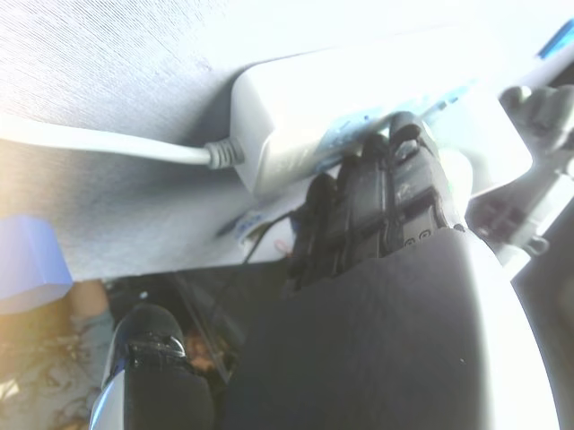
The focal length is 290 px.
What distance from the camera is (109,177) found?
0.453ft

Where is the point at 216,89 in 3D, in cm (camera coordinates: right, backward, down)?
(-3.7, -12.1, -5.7)

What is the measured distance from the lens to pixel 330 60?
0.126 metres

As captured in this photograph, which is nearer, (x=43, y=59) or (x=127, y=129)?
(x=43, y=59)

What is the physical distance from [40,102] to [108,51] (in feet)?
0.088

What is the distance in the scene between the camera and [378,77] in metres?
0.131

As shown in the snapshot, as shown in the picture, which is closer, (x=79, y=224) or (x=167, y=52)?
(x=167, y=52)

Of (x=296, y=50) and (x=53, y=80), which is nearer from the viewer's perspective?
(x=53, y=80)

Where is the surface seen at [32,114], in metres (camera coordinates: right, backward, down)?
(-0.086, -0.090, -0.036)

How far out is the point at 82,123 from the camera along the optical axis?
103mm

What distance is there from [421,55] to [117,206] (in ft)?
0.583

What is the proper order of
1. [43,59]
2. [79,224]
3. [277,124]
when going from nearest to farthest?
1. [43,59]
2. [277,124]
3. [79,224]

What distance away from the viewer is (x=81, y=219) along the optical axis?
15.6cm

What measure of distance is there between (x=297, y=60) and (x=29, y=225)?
0.137 m

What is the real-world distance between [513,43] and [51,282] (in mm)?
353

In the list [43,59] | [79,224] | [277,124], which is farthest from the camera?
[79,224]

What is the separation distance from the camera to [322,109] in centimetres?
11.7

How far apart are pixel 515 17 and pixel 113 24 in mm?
247

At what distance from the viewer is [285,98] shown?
114 millimetres

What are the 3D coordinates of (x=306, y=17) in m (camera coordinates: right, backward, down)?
(0.000, -0.111, -0.080)

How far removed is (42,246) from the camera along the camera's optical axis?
0.423 ft

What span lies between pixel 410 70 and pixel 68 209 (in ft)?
0.581

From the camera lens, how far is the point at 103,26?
0.079m
